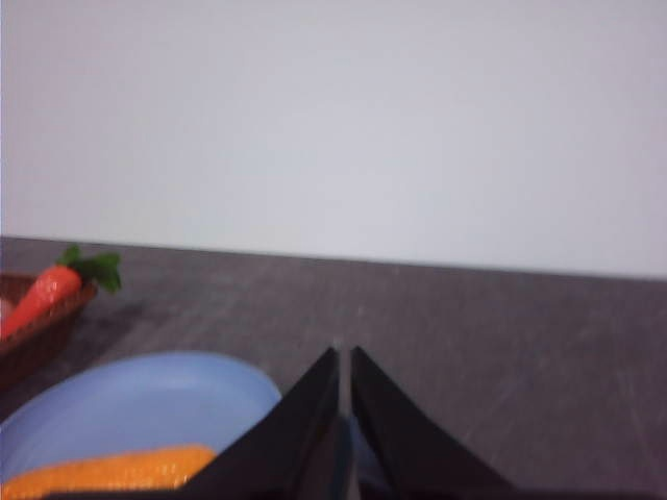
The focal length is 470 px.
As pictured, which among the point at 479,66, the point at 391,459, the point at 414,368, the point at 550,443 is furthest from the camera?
the point at 479,66

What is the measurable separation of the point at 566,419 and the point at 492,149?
392 mm

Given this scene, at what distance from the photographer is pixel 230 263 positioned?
0.75 metres

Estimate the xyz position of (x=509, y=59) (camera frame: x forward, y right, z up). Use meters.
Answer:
(0.620, 0.220, 0.248)

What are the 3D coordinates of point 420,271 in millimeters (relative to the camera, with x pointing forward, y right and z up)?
(724, 121, -35)

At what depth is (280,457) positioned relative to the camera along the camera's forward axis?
73 mm

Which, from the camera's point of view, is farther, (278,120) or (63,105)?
(63,105)

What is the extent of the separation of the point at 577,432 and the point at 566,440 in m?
0.02

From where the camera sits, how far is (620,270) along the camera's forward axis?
2.281 ft

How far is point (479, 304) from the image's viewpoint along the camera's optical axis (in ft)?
2.00

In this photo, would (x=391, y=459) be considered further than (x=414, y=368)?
No

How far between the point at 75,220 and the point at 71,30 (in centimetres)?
31.3

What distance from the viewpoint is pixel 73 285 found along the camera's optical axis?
466mm

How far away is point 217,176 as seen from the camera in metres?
0.76

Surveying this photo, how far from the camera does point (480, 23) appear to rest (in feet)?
2.00

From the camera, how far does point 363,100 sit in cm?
67.2

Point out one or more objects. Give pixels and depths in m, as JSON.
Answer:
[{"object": "plate", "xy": [134, 407], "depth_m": 0.390}, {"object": "corn", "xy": [116, 471], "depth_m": 0.272}]

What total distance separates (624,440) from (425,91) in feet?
1.56
